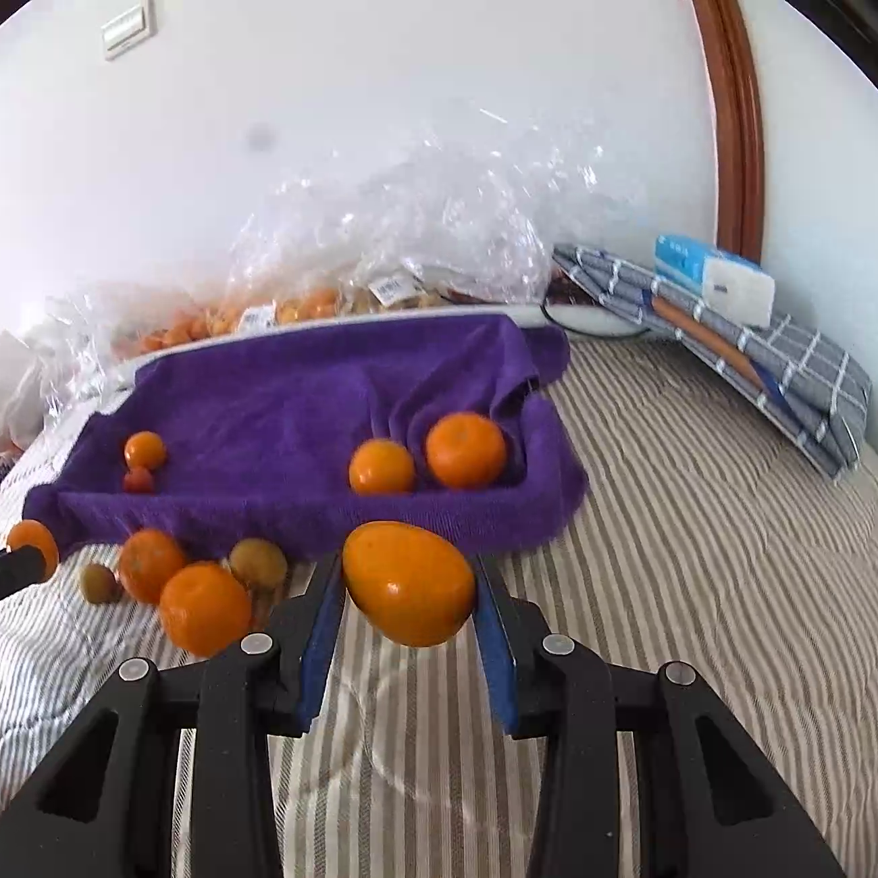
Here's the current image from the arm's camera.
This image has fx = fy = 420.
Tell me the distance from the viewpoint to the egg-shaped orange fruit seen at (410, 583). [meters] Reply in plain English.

Looking through the camera, the egg-shaped orange fruit seen at (410, 583) is about 0.101 m away.

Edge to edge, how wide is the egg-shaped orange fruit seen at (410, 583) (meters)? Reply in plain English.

To grasp the egg-shaped orange fruit seen at (410, 583), the gripper must open about 0.041 m.

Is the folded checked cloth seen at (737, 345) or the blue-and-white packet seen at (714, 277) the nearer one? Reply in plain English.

Checking the folded checked cloth seen at (737, 345) against the blue-and-white packet seen at (714, 277), the one with less depth is the folded checked cloth.

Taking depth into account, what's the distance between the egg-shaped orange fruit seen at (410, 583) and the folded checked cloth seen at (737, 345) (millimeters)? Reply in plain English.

Measured point to point, the egg-shaped orange fruit seen at (410, 583) and the folded checked cloth seen at (737, 345) are 288 mm apart.

